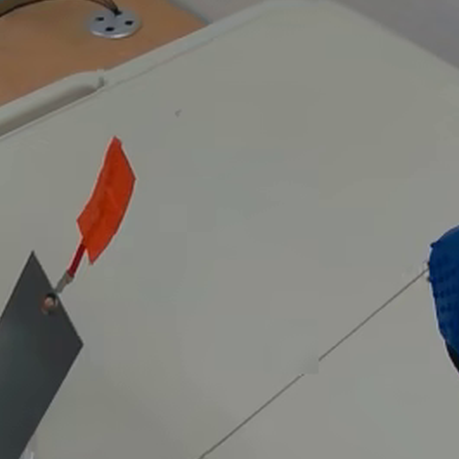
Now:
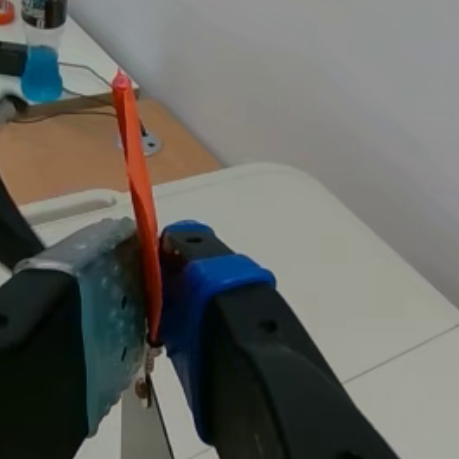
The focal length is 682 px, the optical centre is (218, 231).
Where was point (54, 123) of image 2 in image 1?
[9, 20]
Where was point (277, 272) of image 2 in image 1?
[325, 126]
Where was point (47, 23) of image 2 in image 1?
out of view
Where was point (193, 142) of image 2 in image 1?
[175, 10]
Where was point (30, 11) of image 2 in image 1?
out of view
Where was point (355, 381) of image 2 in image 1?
out of view
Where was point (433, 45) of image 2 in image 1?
out of view
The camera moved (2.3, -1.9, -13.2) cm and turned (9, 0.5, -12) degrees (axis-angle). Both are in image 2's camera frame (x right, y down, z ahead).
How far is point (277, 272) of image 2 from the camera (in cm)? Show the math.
In image 1: (325, 126)
Lens distortion: small
Without the rotation = (325, 126) rotated by (-9, -0.5, 12) degrees = (326, 257)
Disparity in x = 326 − 277 = 49 px
Pixels from centre = 326 − 218 = 108 px
Depth = (focal length × move right − pixels from centre × move ahead) / disparity = (682 × 2.3 − 108 × (-13.2)) / 49 = (1568.6 − (-1425.6)) / 49 = 2994.2 / 49 = 61.1 cm
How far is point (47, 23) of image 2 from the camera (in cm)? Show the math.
In image 1: out of view, so can't triangulate
Depth by eye ≈ 104.1 cm
